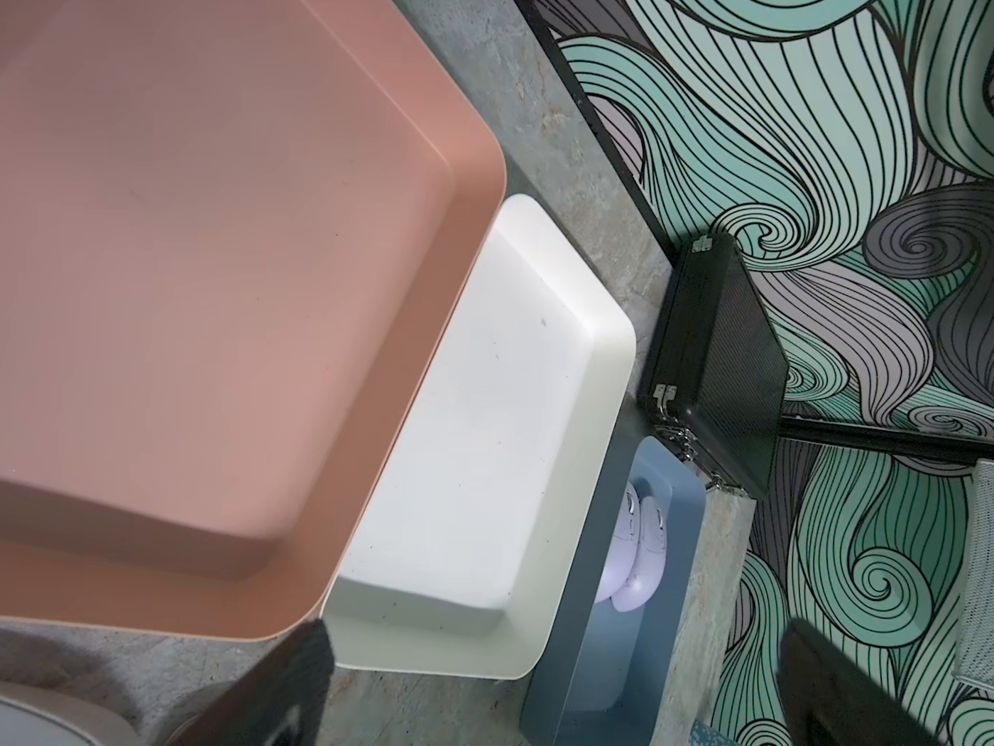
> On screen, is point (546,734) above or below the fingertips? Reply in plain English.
Point (546,734) appears below the fingertips in the photo.
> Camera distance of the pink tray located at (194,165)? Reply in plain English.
Somewhere near 8 in.
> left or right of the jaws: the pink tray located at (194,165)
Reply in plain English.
Should be left.
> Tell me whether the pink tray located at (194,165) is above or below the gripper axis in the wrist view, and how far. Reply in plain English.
3 in up in the wrist view.
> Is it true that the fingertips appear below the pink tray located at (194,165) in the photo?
Yes.
